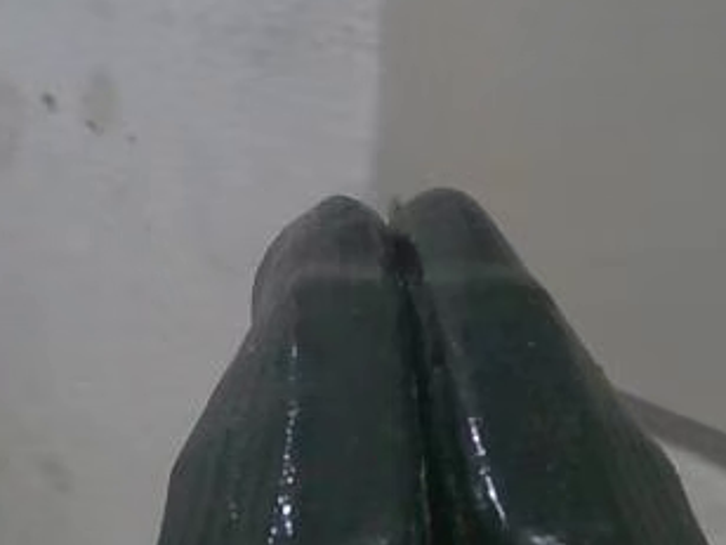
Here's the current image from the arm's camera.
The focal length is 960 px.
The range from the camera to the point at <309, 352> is 0.068 metres.
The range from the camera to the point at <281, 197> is 0.269 metres.
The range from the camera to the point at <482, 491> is 0.062 metres.
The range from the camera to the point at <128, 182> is 0.326 metres.
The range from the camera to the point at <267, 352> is 0.070 metres.
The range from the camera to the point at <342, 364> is 0.068 metres.
